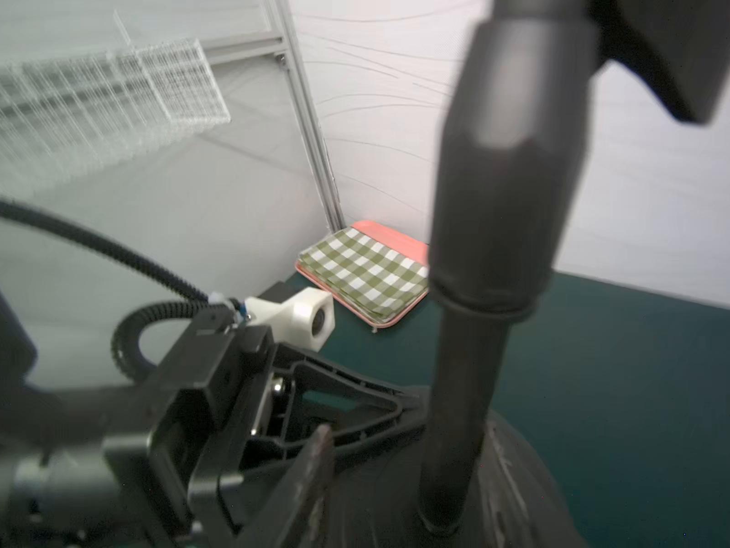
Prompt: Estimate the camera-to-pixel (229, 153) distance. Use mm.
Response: 587

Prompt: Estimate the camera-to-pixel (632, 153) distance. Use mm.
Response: 395

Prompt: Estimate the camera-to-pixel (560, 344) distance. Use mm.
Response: 434

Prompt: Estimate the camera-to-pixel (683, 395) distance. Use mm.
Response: 345

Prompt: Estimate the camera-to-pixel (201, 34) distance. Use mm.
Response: 508

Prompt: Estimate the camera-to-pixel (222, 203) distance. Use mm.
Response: 598

